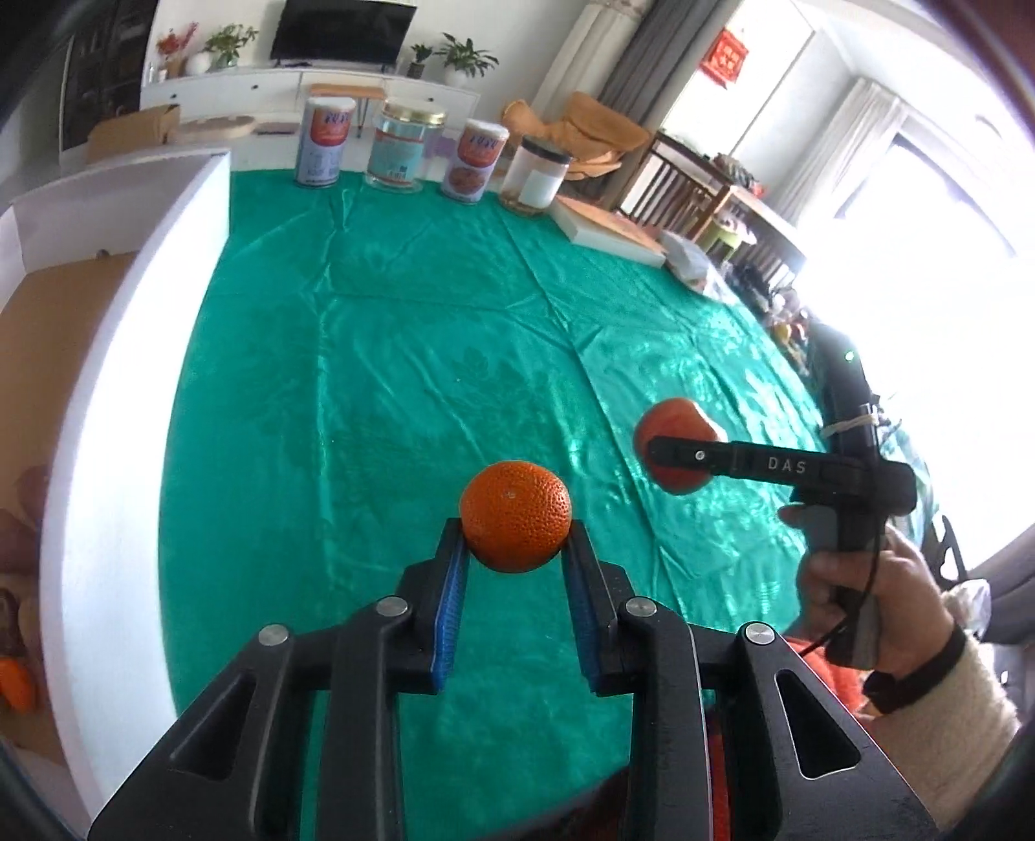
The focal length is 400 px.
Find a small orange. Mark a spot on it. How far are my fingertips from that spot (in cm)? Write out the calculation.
Where the fingertips would meet: pixel (512, 533), depth ≈ 13.1 cm
Small orange: pixel (515, 509), depth ≈ 10.8 cm
Ahead = object depth - fingertip depth = 10.8 - 13.1 = -2.3 cm
Right of the fingertips ≈ 0.1 cm
Down from the fingertips ≈ -1.3 cm
Distance = √(ahead² + right² + down²) = √((-2.3)² + 0.1² + (-1.3)²) = 2.6 cm
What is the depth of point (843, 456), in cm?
16.2
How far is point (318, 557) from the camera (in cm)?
19.5
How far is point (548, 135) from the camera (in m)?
1.846
